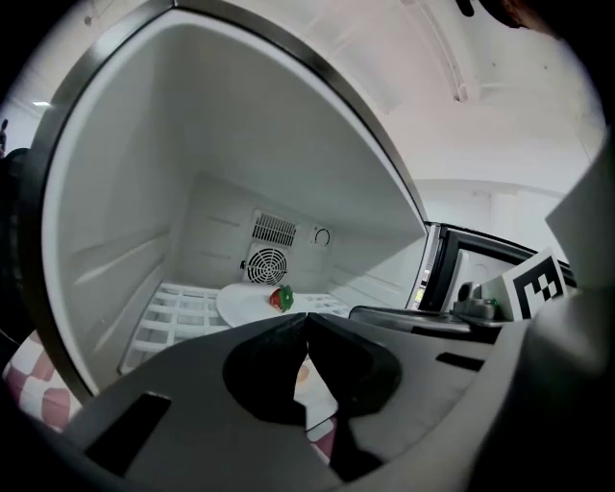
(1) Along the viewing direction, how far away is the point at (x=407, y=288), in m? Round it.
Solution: 0.22 m or so.
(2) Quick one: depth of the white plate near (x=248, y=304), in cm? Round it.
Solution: It's 21 cm away.
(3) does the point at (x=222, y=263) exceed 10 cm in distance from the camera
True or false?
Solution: true
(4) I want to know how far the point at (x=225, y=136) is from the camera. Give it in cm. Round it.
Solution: About 9 cm.
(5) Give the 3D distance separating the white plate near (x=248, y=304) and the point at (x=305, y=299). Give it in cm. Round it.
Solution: Around 12 cm, point to point.
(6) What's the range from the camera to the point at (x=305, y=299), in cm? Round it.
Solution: 29 cm from the camera.
